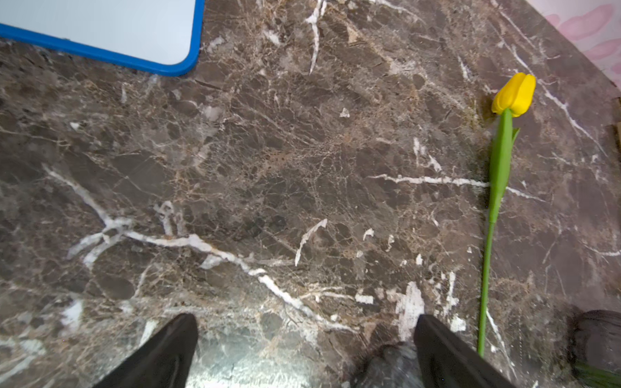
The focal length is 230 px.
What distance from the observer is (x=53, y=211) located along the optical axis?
12.6 centimetres

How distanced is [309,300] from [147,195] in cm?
13.1

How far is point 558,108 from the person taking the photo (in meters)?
0.357

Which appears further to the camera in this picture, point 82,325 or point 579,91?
point 579,91

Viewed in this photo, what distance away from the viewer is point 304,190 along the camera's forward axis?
0.609ft

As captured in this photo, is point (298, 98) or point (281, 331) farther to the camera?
point (298, 98)

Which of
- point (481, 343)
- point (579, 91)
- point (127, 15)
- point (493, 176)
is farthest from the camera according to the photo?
point (579, 91)

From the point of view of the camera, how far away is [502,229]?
276 millimetres

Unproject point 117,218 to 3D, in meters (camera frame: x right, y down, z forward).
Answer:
(-0.117, 0.014, 0.137)

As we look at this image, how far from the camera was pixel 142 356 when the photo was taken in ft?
0.222

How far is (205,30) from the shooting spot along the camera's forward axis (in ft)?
0.555

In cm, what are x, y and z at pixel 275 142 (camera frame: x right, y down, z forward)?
(-2.8, -3.8, 18.1)

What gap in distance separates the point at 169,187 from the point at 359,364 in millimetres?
191

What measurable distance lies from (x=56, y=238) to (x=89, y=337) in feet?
0.181

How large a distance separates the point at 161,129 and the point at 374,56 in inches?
7.79

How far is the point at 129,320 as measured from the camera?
0.134 m

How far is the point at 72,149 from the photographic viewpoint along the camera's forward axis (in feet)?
0.435

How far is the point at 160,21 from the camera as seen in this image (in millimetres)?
155

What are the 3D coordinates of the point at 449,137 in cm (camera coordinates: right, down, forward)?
(15.1, -5.7, 25.8)

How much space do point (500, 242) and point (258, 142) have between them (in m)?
0.289

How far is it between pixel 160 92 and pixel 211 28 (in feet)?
0.198

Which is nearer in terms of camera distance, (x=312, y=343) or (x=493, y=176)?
(x=312, y=343)

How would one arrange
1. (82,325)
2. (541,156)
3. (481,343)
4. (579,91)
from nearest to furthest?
1. (82,325)
2. (481,343)
3. (541,156)
4. (579,91)
